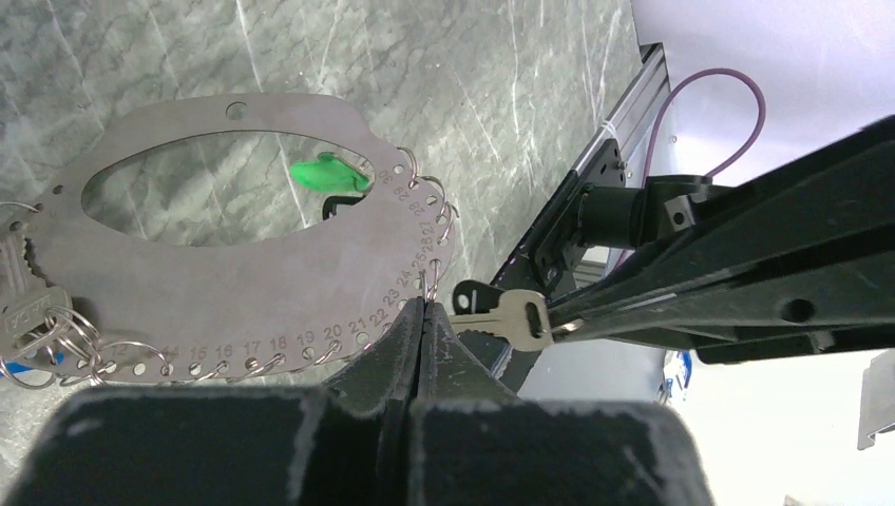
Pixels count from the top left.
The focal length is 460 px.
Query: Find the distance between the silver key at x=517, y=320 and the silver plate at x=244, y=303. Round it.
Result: Approximately 0.10 metres.
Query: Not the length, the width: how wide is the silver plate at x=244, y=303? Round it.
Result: 0.15 metres wide.
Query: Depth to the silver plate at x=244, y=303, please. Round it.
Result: I'd estimate 0.16 metres.
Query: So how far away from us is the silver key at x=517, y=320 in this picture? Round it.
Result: Estimated at 0.18 metres.
